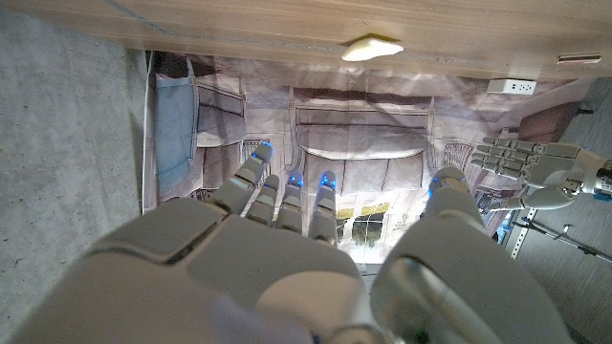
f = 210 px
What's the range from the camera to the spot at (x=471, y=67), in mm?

640 millimeters

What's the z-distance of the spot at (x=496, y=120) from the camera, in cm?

92.1 centimeters

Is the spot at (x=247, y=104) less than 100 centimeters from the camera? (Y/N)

Y

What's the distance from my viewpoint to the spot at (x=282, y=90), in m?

0.754 meters

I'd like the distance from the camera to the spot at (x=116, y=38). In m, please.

0.533 meters

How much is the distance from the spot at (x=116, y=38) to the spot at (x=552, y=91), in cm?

150.8 centimeters

